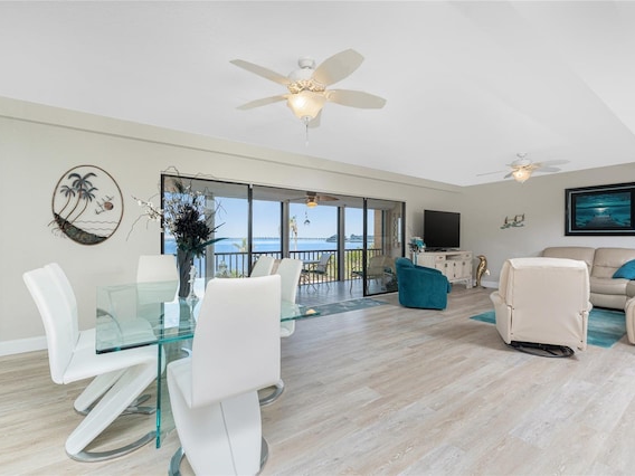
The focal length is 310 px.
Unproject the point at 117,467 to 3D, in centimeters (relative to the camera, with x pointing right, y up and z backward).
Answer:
(-105, -121, -161)

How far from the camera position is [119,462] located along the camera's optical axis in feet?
5.45

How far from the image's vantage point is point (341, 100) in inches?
94.3

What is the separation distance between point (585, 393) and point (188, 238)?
3268 millimetres

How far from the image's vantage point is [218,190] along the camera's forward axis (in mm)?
4457

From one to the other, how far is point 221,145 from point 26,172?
209 cm

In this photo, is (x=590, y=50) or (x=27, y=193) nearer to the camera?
(x=590, y=50)

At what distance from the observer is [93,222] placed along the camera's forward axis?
11.4 feet

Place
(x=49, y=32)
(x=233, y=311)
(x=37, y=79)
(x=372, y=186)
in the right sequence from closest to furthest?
(x=233, y=311)
(x=49, y=32)
(x=37, y=79)
(x=372, y=186)

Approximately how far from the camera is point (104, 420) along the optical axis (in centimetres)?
173

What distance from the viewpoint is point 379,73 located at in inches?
96.7

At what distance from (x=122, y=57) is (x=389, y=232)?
5.61 metres

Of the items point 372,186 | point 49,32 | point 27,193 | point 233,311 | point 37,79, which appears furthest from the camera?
point 372,186

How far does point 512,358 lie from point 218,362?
298 centimetres

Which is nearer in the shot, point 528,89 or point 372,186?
point 528,89

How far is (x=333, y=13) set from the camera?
1.83m

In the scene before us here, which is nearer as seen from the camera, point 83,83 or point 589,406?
point 589,406

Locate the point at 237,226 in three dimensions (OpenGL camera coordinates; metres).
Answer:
(-1.20, 0.18, -4.62)

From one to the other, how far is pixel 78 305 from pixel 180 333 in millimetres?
2609

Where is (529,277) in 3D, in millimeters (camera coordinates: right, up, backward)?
(2138, -401, -3108)

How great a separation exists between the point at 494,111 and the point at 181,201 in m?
3.18

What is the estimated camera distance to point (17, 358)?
9.94ft

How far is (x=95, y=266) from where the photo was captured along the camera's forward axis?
3.49m
